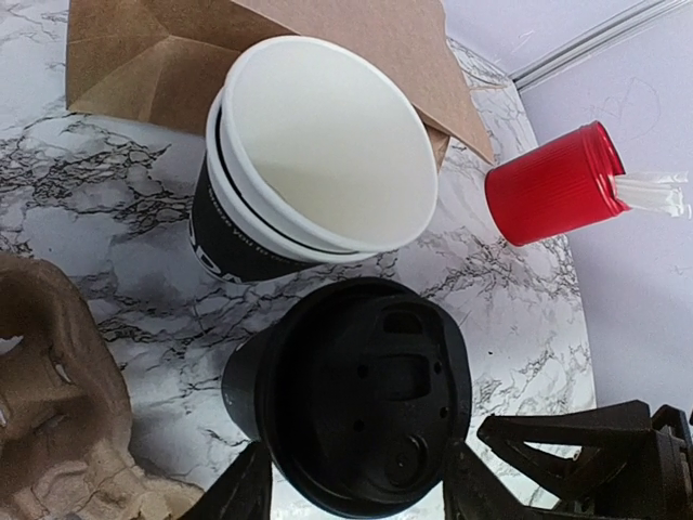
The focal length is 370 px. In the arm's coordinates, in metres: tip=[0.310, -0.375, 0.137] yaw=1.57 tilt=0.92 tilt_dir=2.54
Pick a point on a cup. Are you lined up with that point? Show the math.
Cup: pixel (352, 389)
Spot straight below the gripper: (342, 453)
Error right in the picture ≈ 0.003 m
Error up in the picture ≈ 0.019 m
Picture right, in the arm's axes = (cos(yaw), sin(yaw)) = (cos(1.57), sin(1.57)) = (0.001, 1.000)
Picture up, in the arm's axes = (-sin(yaw), cos(yaw)) = (-1.000, 0.001)
Move = error right * picture right + error up * picture up = 0.003 * (0.001, 1.000) + 0.019 * (-1.000, 0.001) = (-0.019, 0.003) m
Target = tip + move = (0.310, -0.375) + (-0.019, 0.003) = (0.291, -0.372) m
Distance to move = sqrt((-0.019)^2 + 0.003^2) = 0.019 m
Lined up (within 0.02 m)? 0.019 < 0.02, so yes
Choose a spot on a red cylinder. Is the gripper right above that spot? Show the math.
Red cylinder: pixel (557, 190)
Spot straight below the gripper: (342, 453)
Error right in the picture ≈ 0.294 m
Error up in the picture ≈ 0.195 m
Picture right, in the arm's axes = (cos(yaw), sin(yaw)) = (cos(1.57), sin(1.57)) = (0.001, 1.000)
Picture up, in the arm's axes = (-sin(yaw), cos(yaw)) = (-1.000, 0.001)
Move = error right * picture right + error up * picture up = 0.294 * (0.001, 1.000) + 0.195 * (-1.000, 0.001) = (-0.195, 0.294) m
Target = tip + move = (0.310, -0.375) + (-0.195, 0.294) = (0.115, -0.081) m
Distance to move = sqrt((-0.195)^2 + 0.294^2) = 0.353 m
Lined up (within 0.02 m)? 0.353 >= 0.02, so no
